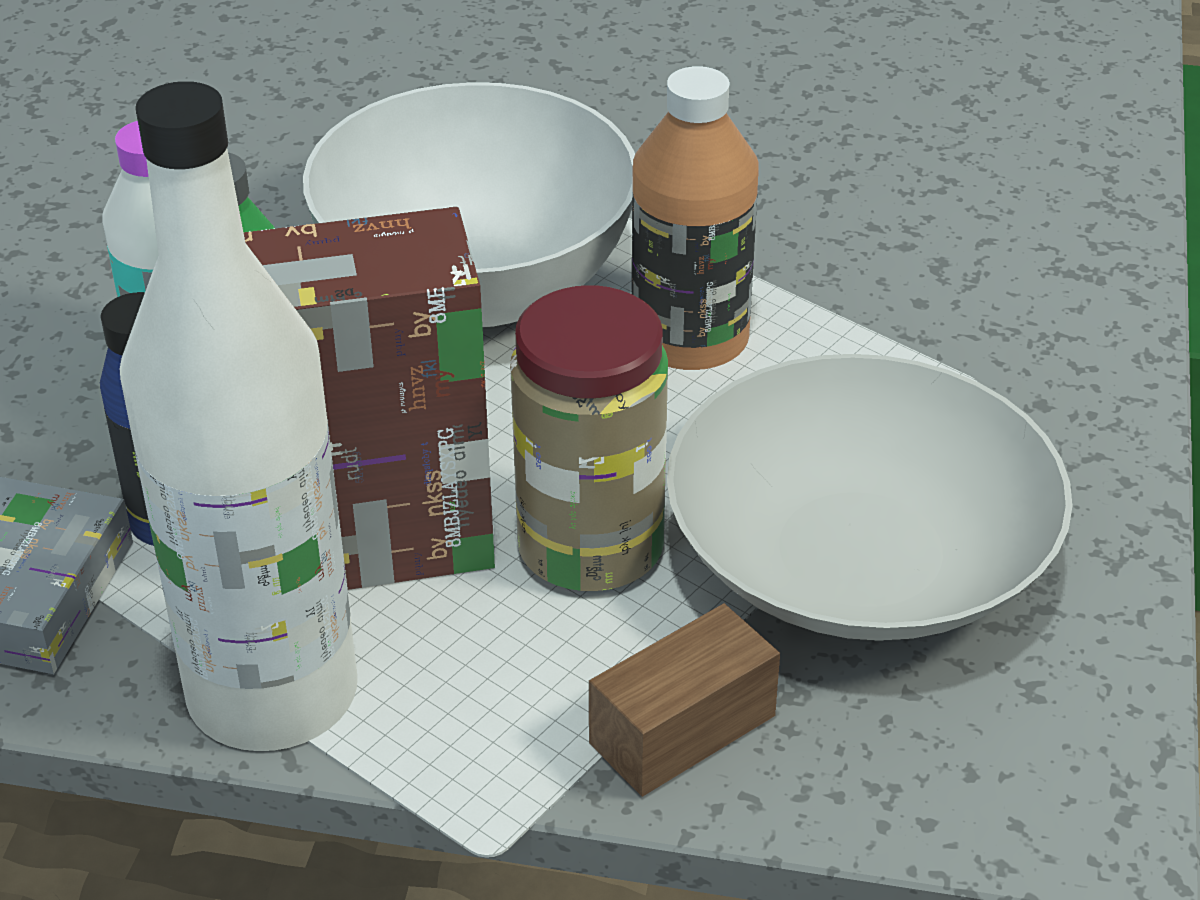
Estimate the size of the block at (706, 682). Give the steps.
Actual span ≈ 8.7 cm
Edges: (596, 750), (770, 644)
Span in pixels = sqrt((770 - 596)^2 + (750 - 644)^2) = 204 px
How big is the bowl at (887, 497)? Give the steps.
Actual span ≈ 18.2 cm
Edges: (669, 497), (1071, 497)
Span in pixels = 1071 - 669 = 402 px
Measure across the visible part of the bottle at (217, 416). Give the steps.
Actual span ≈ 7.4 cm
Edges: (132, 434), (323, 396)
Span in pixels = sqrt((323 - 132)^2 + (434 - 396)^2) = 195 px
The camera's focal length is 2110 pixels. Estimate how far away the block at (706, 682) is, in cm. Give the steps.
Depth = focal length * actual span / span in pixels = 2110 * 8.7 / 204 = 90.0 cm
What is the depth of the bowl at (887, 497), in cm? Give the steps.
Depth = focal length * actual span / span in pixels = 2110 * 18.2 / 402 = 95.5 cm
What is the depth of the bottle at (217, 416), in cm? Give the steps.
Depth = focal length * actual span / span in pixels = 2110 * 7.4 / 195 = 80.1 cm
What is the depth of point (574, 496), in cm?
93.0
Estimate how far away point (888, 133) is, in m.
1.265
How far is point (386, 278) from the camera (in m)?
0.880
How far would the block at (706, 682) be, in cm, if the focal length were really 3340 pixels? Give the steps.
Depth = focal length * actual span / span in pixels = 3340 * 8.7 / 204 = 142.4 cm
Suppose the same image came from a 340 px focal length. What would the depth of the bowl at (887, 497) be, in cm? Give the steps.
Depth = focal length * actual span / span in pixels = 340 * 18.2 / 402 = 15.4 cm
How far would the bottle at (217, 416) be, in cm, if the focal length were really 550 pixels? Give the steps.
Depth = focal length * actual span / span in pixels = 550 * 7.4 / 195 = 20.9 cm
